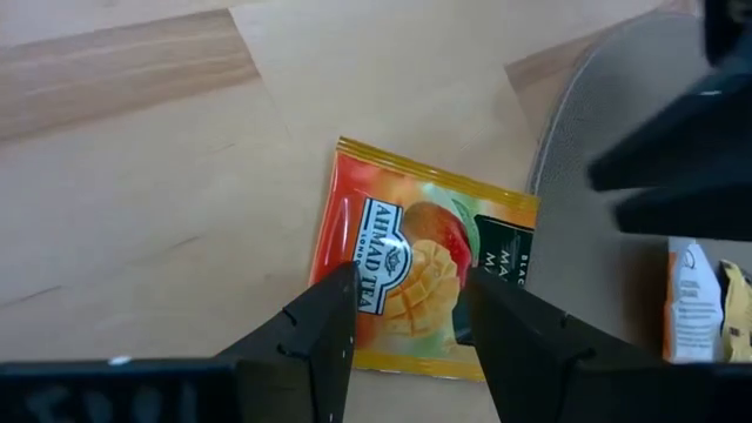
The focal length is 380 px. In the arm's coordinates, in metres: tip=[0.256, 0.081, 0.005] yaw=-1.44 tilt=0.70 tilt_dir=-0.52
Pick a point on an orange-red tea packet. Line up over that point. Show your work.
Orange-red tea packet: at (423, 276)
Going straight down, the gripper lands at: (412, 281)
Error right in the picture ≈ 0.004 m
Error up in the picture ≈ 0.001 m
Picture right, in the arm's axes = (cos(yaw), sin(yaw)) = (cos(-1.44), sin(-1.44)) = (0.130, -0.991)
Picture up, in the arm's axes = (-sin(yaw), cos(yaw)) = (0.991, 0.130)
Move = error right * picture right + error up * picture up = 0.004 * (0.130, -0.991) + 0.001 * (0.991, 0.130) = (0.002, -0.004) m
New position = tip + move = (0.256, 0.081) + (0.002, -0.004) = (0.258, 0.077) m
Length of the move = sqrt(0.002^2 + (-0.004)^2) = 0.004 m
Lined up before moving (within 0.02 m)? 0.004 < 0.02, so yes
